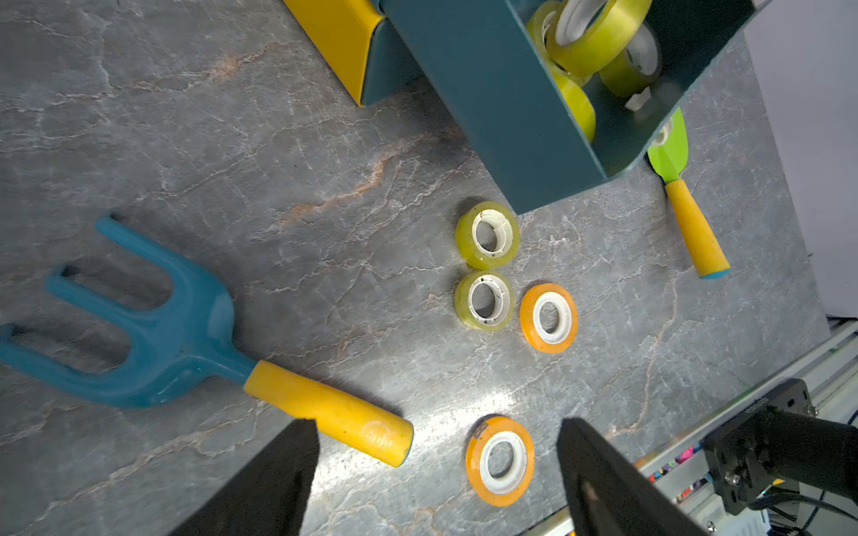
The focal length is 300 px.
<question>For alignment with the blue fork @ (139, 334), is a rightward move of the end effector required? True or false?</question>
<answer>False.</answer>
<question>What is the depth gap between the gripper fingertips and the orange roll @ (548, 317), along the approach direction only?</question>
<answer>5.9 inches.</answer>
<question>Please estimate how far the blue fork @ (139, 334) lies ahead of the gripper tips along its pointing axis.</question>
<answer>2.2 inches.</answer>
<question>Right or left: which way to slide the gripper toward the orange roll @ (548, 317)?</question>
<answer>Right.</answer>
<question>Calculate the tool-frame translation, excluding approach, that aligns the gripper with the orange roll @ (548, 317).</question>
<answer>Right by 3.9 inches, then down by 2.6 inches.</answer>
